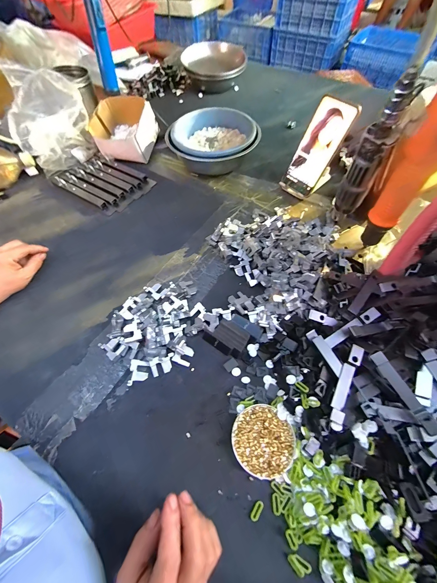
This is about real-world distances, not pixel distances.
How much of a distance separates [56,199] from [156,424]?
1.799ft

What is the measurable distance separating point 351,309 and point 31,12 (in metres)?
1.622

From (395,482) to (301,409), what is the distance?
117mm

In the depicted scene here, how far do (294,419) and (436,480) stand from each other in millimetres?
150

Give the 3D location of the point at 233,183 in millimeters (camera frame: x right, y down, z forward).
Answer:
(37, -265, 567)

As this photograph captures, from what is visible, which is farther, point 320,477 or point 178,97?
point 178,97

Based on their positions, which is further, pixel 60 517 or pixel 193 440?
pixel 193 440

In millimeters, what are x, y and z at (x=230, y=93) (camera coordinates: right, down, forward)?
(41, -677, 793)

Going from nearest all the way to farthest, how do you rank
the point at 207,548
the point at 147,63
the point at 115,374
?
the point at 207,548 → the point at 115,374 → the point at 147,63

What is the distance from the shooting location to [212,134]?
62.6cm

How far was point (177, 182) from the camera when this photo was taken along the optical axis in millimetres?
578

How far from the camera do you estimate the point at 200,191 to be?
0.555 meters

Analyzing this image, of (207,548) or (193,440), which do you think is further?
(193,440)

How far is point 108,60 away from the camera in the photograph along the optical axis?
0.639 meters

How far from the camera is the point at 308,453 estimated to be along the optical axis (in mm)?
275

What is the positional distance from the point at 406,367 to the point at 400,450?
100mm

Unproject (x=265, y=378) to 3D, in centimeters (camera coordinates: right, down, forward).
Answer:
(6.7, 12.5, 33.5)

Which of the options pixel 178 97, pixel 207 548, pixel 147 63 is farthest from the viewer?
pixel 147 63

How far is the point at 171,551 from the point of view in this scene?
18.8cm

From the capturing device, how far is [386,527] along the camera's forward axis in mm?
235

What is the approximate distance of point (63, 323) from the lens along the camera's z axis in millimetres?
385

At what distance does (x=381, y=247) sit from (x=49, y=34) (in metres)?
1.095

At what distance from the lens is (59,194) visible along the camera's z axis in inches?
21.81
